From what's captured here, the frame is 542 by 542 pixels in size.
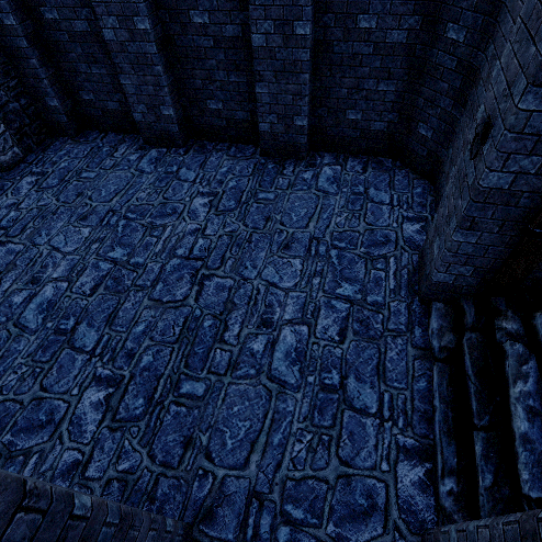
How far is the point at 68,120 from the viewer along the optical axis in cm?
814

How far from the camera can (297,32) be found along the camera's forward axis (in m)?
5.67

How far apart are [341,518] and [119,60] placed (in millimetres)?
8046

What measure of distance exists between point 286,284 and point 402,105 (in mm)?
4024

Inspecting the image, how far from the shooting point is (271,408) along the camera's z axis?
4.20 meters

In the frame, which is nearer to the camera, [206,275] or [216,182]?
[206,275]

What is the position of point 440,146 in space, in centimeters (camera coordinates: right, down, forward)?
(298, -218, 621)

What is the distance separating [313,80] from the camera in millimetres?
6526

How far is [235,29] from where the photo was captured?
6.20 m

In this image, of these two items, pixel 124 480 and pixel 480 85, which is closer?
pixel 124 480

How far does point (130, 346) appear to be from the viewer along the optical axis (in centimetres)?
484

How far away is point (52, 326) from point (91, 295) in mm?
675

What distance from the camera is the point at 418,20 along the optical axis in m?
5.49

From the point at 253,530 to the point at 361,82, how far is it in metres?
6.87

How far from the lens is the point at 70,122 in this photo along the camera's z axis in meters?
8.21

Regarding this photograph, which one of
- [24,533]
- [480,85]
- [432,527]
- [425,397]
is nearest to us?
[24,533]

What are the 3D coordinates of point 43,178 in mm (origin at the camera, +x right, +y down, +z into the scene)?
(-4770, -1932, 7462)

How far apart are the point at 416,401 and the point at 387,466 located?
2.80 ft

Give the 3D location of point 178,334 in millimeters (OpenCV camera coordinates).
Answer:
(-1299, 894, 4919)

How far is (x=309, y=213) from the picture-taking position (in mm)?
6364

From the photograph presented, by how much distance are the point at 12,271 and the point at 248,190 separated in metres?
4.27

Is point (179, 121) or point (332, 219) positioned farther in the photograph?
point (179, 121)

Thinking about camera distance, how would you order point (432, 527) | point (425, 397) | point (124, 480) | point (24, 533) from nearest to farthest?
point (24, 533) < point (432, 527) < point (124, 480) < point (425, 397)
